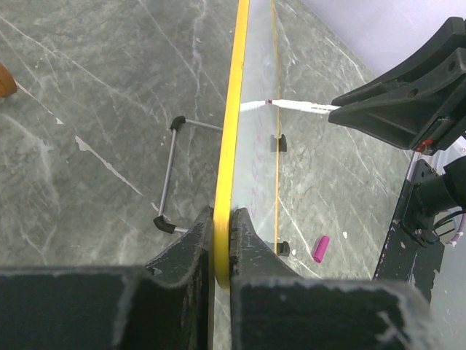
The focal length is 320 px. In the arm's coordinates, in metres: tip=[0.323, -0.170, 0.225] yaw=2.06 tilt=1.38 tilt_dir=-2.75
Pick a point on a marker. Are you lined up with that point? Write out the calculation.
Marker: at (297, 107)
Spot straight below the gripper: (227, 213)
Error right in the picture ≈ 0.103 m
Error up in the picture ≈ 0.153 m
Picture right, in the arm's axes = (cos(yaw), sin(yaw)) = (cos(2.06), sin(2.06)) = (-0.470, 0.883)
Picture up, in the arm's axes = (-sin(yaw), cos(yaw)) = (-0.883, -0.470)
Move = error right · picture right + error up · picture up = 0.103 · (-0.470, 0.883) + 0.153 · (-0.883, -0.470) = (-0.184, 0.019) m
Target = tip + move = (0.323, -0.170) + (-0.184, 0.019) = (0.139, -0.151) m
Distance to move = √((-0.184)² + 0.019²) = 0.185 m
Lined up (within 0.02 m)? 0.185 ≥ 0.02, so no
